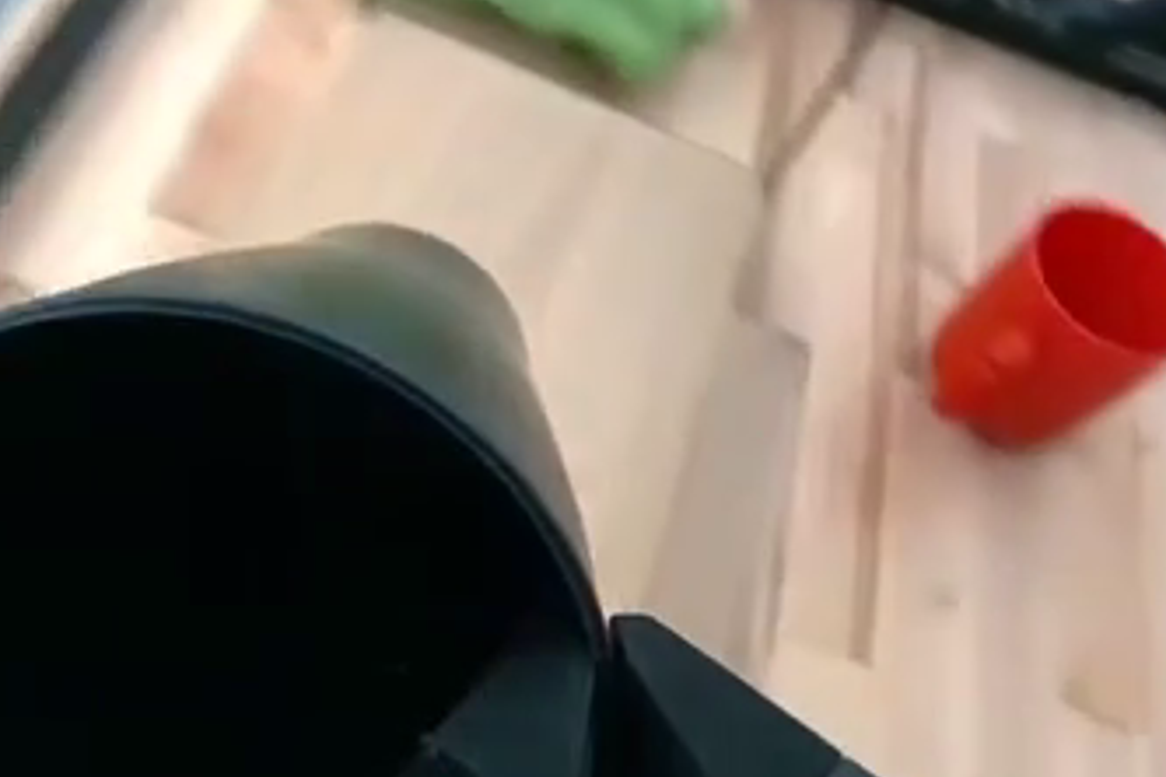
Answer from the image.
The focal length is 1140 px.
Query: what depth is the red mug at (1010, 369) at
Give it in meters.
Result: Approx. 0.503m.
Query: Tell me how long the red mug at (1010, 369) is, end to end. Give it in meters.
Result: Approx. 0.120m.
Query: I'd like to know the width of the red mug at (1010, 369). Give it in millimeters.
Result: Approx. 76mm.
